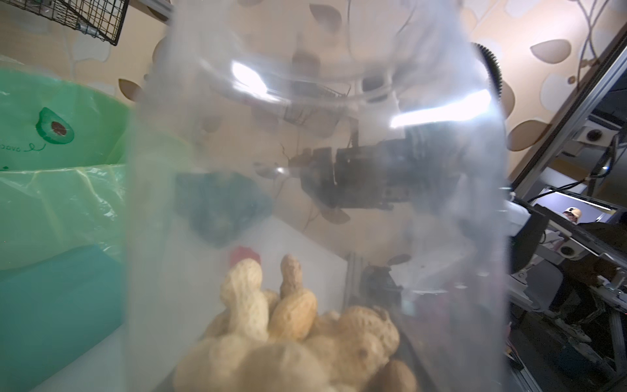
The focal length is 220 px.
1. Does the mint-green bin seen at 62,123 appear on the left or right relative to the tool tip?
left
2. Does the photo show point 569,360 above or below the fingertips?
below
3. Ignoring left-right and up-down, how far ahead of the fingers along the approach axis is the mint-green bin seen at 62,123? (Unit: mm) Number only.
237
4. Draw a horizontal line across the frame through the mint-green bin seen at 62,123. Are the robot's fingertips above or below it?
below
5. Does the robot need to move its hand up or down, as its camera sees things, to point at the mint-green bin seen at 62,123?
up
